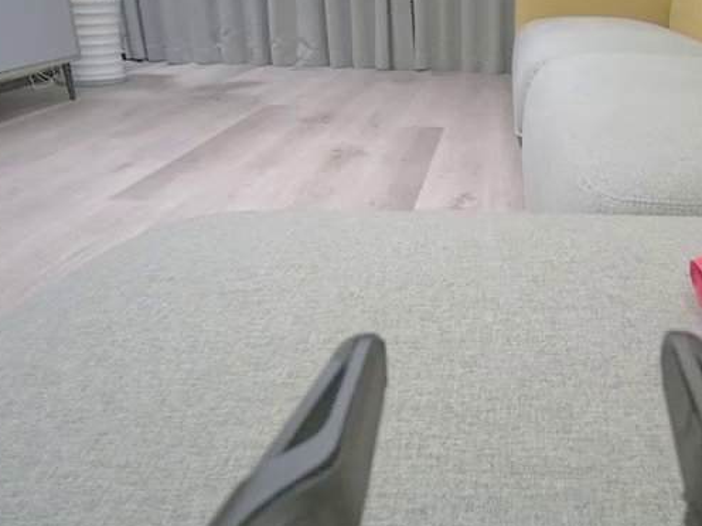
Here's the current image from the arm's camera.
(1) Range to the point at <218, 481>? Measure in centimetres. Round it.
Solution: 26cm
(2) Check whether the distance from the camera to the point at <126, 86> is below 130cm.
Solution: No
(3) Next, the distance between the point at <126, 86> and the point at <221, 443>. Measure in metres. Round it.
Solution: 3.22m
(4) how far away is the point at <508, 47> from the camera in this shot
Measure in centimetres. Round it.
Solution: 361cm
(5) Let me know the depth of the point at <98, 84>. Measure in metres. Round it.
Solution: 3.34m
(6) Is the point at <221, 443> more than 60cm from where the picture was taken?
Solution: No
